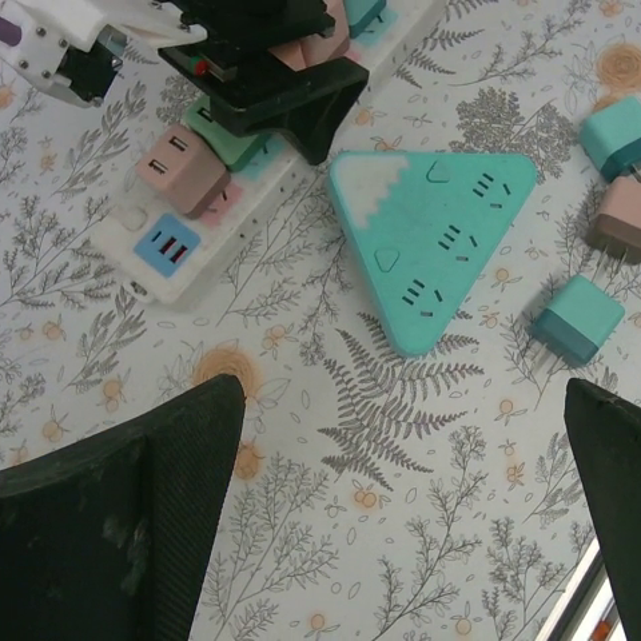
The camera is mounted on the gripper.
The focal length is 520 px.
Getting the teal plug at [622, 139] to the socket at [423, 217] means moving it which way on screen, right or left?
left
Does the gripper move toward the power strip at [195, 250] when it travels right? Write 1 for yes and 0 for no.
0
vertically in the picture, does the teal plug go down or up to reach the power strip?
down
